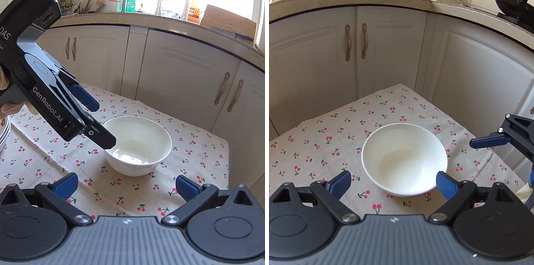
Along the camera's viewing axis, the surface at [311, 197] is 8 centimeters out.
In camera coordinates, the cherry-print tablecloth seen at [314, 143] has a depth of 25 centimeters.
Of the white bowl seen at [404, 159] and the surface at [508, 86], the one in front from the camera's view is the white bowl seen at [404, 159].
